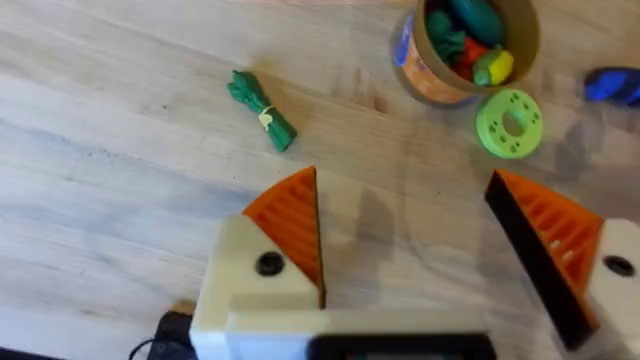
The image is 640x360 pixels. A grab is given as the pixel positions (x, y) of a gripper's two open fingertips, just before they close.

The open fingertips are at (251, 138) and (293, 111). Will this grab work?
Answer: Yes

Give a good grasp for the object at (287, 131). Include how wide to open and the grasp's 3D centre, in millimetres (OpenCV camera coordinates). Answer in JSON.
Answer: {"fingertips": [[249, 122], [284, 108]], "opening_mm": 47, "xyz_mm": [-60, -83, 439]}

